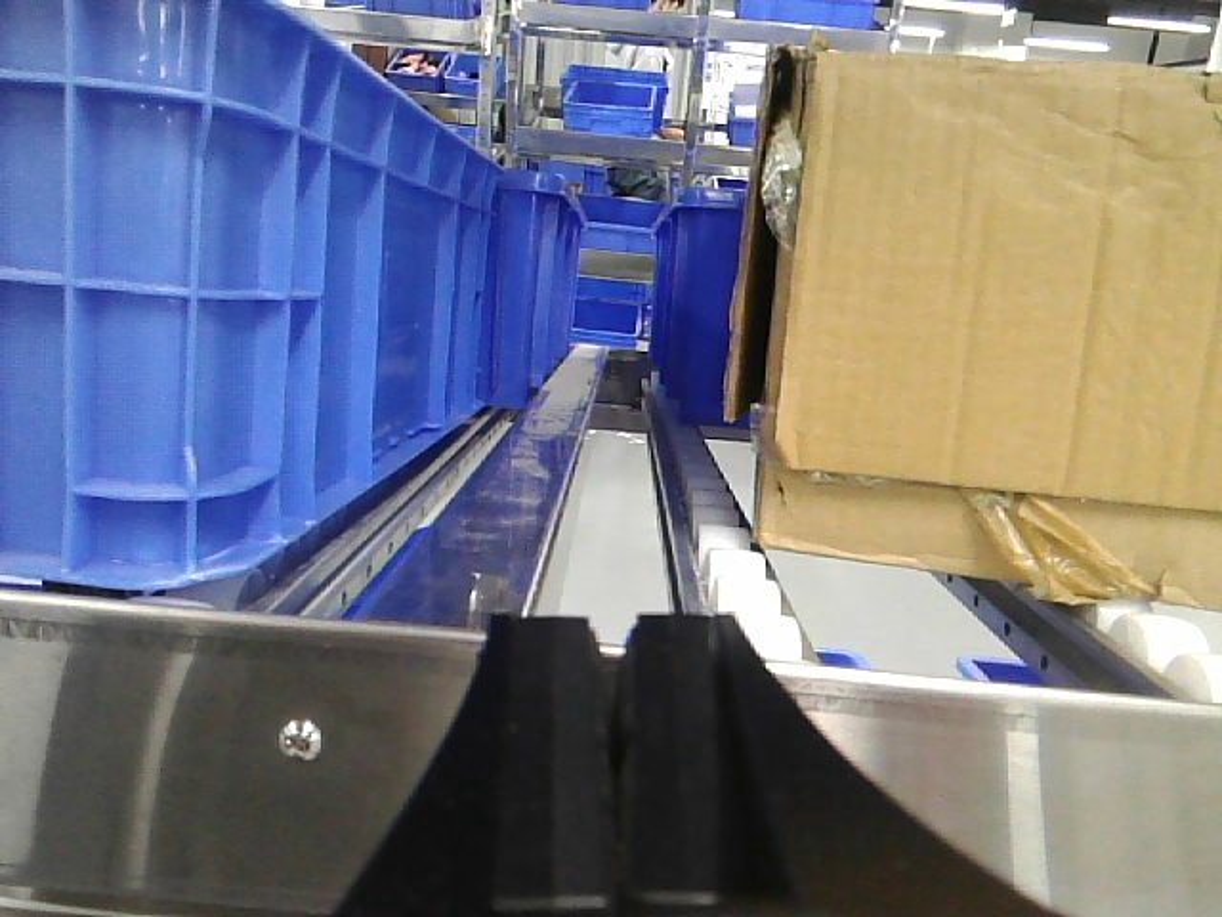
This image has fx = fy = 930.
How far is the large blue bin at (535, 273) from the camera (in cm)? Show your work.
Real span ≈ 15.6 cm
Edges: (531, 386), (540, 174)
Span in the image = √((540 - 531)² + (386 - 174)²) = 212 px
Distance = focal length · real span / span in the image = 930 · 15.6 / 212 = 68.4 cm
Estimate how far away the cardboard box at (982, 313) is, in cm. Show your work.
Real span ≈ 19.1 cm
Edges: (970, 574), (994, 62)
Span in the image = √((994 - 970)² + (574 - 62)²) = 513 px
Distance = focal length · real span / span in the image = 930 · 19.1 / 513 = 34.6 cm
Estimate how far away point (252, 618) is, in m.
0.195
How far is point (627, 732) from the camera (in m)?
0.090
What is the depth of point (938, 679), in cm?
21.5
